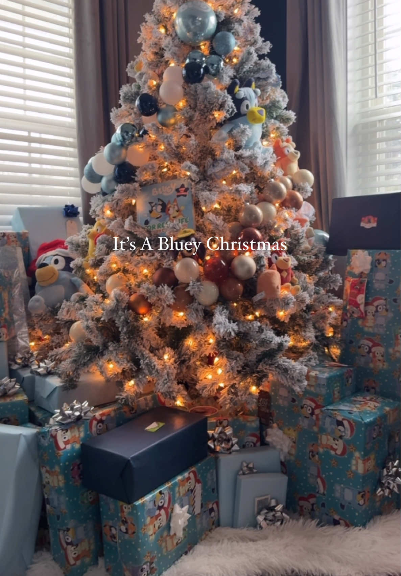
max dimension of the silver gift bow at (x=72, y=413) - 0.4 ft.
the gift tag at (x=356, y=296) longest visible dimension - 0.4 ft.
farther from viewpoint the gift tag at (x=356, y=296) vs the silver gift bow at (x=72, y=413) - The gift tag.
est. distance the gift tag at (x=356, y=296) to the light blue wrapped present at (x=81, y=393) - 2.8 ft.
